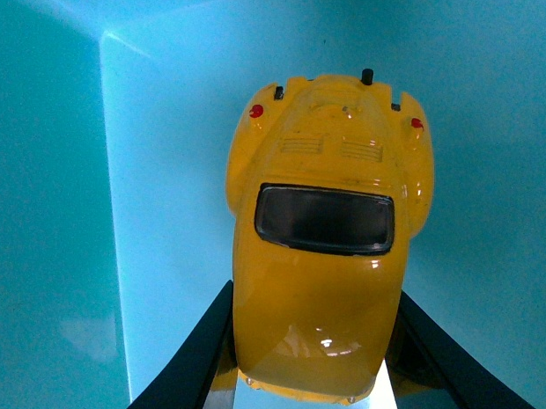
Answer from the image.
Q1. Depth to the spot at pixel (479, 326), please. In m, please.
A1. approximately 0.134m

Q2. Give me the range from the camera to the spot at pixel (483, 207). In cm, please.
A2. approximately 13.4cm

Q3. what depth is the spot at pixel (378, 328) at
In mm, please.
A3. approximately 72mm

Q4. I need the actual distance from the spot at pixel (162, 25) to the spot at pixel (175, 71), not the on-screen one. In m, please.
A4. approximately 0.023m

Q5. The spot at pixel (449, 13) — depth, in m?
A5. approximately 0.138m

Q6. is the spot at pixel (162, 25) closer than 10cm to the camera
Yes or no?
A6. no

